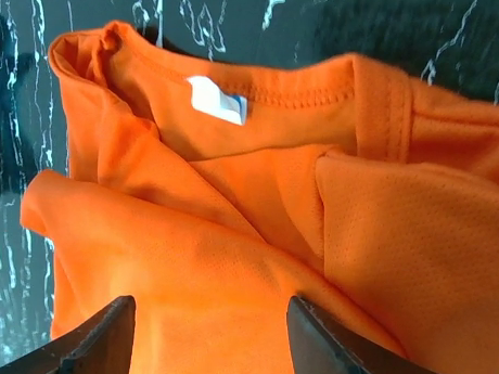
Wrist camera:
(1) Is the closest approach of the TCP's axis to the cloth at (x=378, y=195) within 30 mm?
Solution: No
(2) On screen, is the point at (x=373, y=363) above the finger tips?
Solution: No
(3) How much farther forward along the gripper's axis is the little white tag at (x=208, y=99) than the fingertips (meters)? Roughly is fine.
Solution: 0.07
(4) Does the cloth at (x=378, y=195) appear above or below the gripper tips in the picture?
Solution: Above
